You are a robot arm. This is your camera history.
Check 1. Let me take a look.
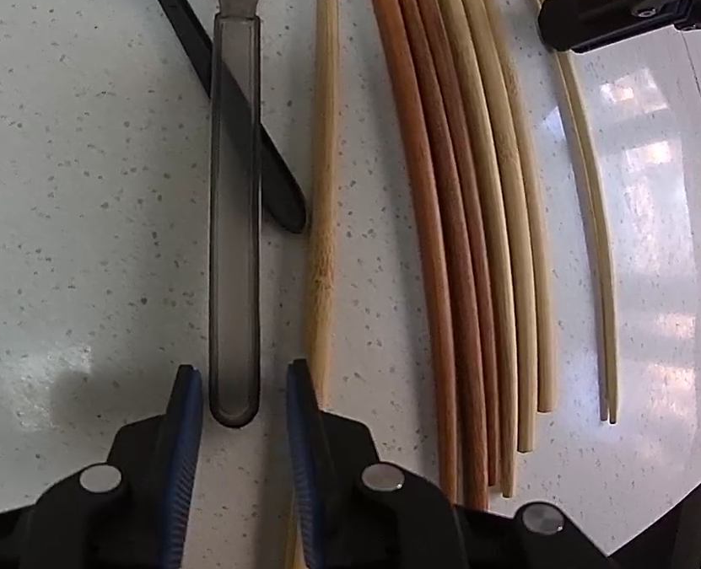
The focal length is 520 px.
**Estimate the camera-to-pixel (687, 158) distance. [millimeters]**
191 mm

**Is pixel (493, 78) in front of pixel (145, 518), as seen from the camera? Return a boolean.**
false

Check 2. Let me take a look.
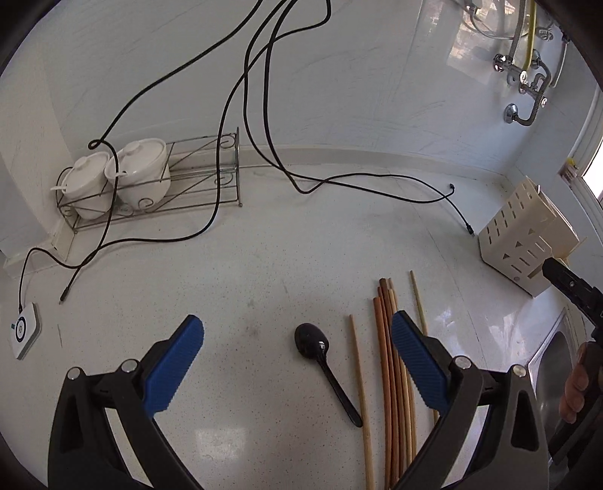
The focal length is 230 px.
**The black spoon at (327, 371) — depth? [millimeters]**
209 mm

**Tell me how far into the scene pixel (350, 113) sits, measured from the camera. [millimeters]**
335 mm

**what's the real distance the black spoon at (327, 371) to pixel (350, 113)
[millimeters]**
382 mm

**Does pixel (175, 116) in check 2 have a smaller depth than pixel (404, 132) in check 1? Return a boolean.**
false

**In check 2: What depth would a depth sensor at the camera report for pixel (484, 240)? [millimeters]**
330 mm

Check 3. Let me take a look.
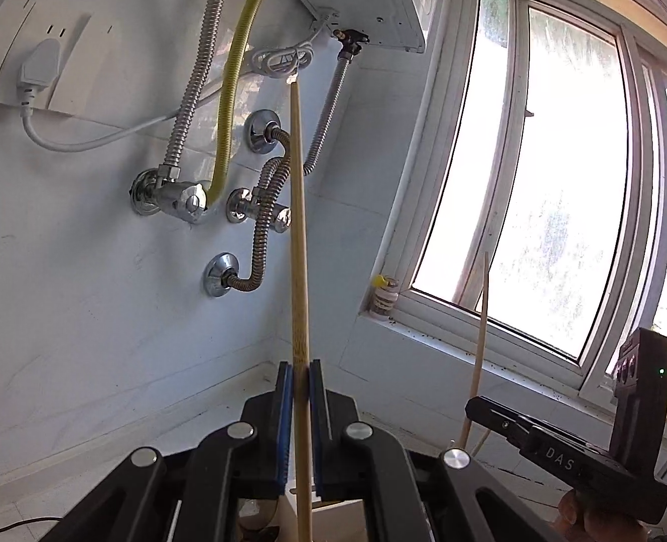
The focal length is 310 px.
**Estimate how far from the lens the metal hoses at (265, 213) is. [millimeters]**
326 mm

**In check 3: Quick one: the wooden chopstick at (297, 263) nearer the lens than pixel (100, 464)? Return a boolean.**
true

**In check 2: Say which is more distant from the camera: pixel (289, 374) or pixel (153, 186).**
pixel (153, 186)

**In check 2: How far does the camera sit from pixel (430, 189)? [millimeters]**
423 mm

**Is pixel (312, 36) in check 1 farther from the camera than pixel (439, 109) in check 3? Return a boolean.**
false

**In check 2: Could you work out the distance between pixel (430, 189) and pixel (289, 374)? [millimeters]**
444 mm

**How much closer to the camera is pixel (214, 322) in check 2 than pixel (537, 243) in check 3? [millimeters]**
333 mm

